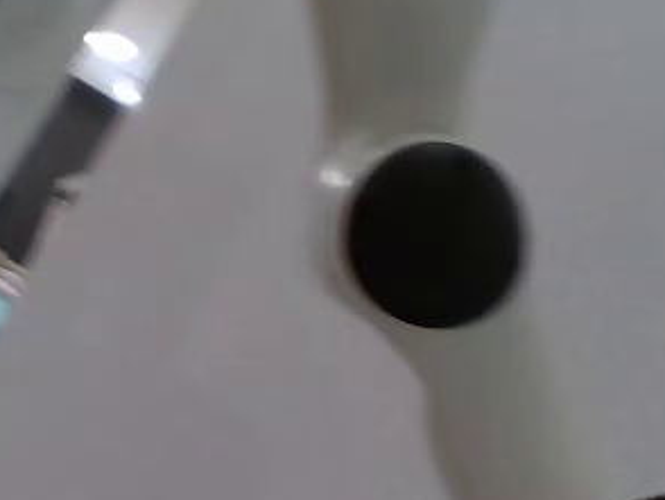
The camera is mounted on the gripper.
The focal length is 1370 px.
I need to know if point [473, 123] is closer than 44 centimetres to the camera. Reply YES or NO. NO
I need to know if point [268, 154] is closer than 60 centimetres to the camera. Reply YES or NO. NO
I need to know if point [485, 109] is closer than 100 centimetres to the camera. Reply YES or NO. YES
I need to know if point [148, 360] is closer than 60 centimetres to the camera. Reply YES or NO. NO
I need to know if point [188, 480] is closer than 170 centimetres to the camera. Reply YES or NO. YES
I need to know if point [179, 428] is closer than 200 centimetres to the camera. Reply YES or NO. YES
